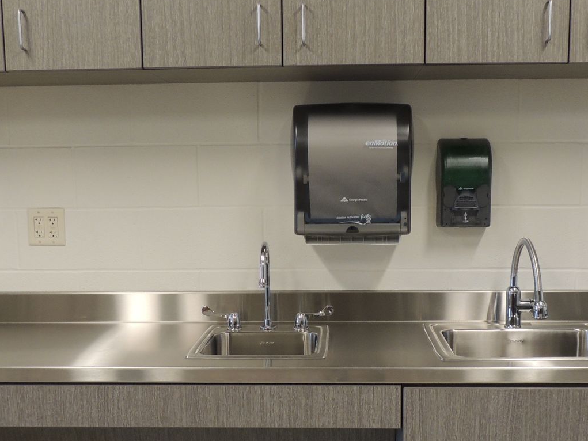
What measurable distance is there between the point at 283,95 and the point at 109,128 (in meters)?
0.53

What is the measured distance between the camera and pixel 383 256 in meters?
2.14

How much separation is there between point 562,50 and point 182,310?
1.26 m

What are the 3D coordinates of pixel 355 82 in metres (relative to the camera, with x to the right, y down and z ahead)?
(0.18, -0.40, 2.12)

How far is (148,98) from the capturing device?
2155mm

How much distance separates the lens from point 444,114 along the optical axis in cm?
211

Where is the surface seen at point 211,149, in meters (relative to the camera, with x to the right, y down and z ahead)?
(-0.25, -0.21, 2.15)

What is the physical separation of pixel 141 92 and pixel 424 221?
3.02 feet

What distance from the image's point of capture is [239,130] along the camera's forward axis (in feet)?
7.04

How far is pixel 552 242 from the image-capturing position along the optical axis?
2.11 meters

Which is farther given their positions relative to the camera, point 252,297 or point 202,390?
point 252,297

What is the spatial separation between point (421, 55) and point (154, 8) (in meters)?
0.67

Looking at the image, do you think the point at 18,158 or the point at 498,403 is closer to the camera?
the point at 498,403

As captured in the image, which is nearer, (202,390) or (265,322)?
(202,390)

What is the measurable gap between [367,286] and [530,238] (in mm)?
507

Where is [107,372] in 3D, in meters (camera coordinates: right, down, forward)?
(-0.43, 0.35, 1.62)

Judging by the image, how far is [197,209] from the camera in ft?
7.11

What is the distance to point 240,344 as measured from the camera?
79.9 inches

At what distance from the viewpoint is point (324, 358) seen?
1.68m

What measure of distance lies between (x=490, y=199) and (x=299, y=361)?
2.61ft

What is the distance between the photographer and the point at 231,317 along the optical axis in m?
2.06
